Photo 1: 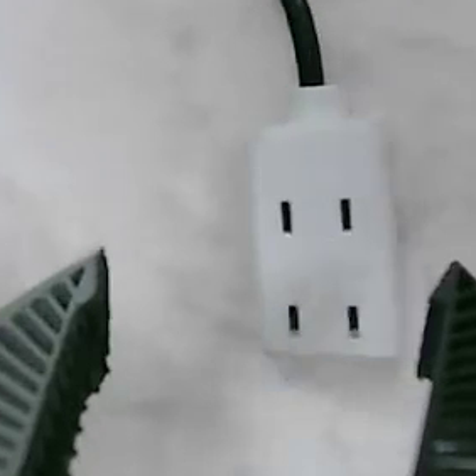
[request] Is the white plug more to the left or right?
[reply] Right.
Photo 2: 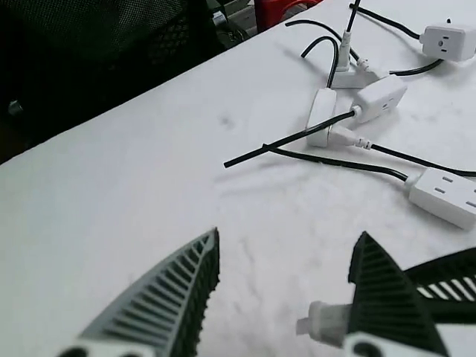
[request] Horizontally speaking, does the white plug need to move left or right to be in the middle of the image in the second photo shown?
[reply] Left.
